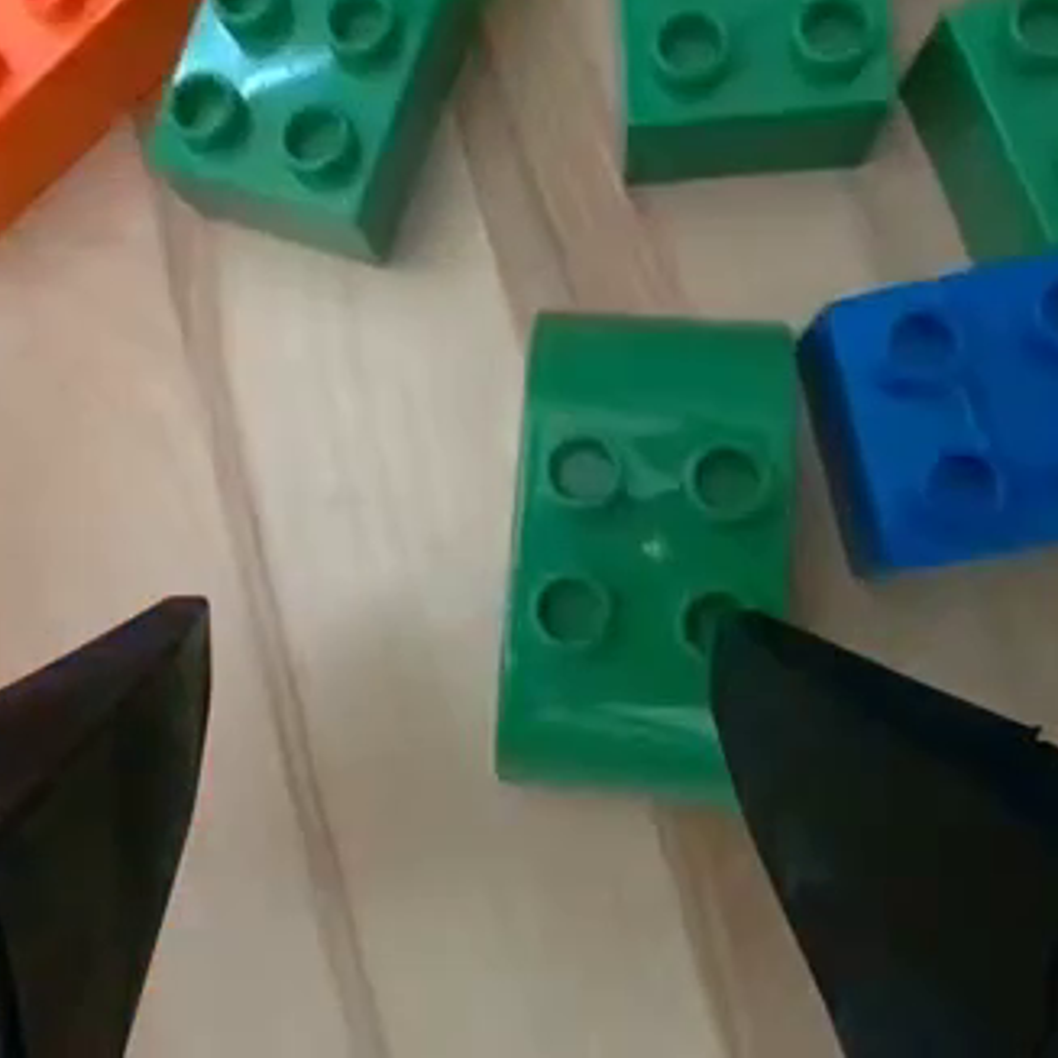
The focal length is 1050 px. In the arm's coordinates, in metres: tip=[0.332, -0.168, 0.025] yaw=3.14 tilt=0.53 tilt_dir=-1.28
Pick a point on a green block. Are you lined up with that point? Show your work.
Green block: at (651, 529)
Going straight down, the gripper lands at: (485, 667)
Gap right in the picture ≈ 0.019 m
Gap up in the picture ≈ 0.016 m
Picture right, in the arm's axes = (cos(yaw), sin(yaw)) = (cos(3.14), sin(3.14)) = (-1.000, 0.002)
Picture up, in the arm's axes = (-sin(yaw), cos(yaw)) = (-0.002, -1.000)
Move = gap right × picture right + gap up × picture up = 0.019 × (-1.000, 0.002) + 0.016 × (-0.002, -1.000) = (-0.019, -0.016) m
New position = tip + move = (0.332, -0.168) + (-0.019, -0.016) = (0.313, -0.184) m
Distance to move = √((-0.019)² + (-0.016)²) = 0.025 m
Lined up (within 0.02 m)? 0.025 ≥ 0.02, so no
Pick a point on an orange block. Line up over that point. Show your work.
Orange block: at (4, 40)
Going straight down, the gripper lands at: (485, 667)
Gap right in the picture ≈ -0.067 m
Gap up in the picture ≈ 0.088 m
Picture right, in the arm's axes = (cos(yaw), sin(yaw)) = (cos(3.14), sin(3.14)) = (-1.000, 0.002)
Picture up, in the arm's axes = (-sin(yaw), cos(yaw)) = (-0.002, -1.000)
Move = gap right × picture right + gap up × picture up = -0.067 × (-1.000, 0.002) + 0.088 × (-0.002, -1.000) = (0.067, -0.088) m
New position = tip + move = (0.332, -0.168) + (0.067, -0.088) = (0.399, -0.256) m
Distance to move = √(0.067² + (-0.088)²) = 0.111 m
Already lined up (within 0.02 m)? 0.111 ≥ 0.02, so no
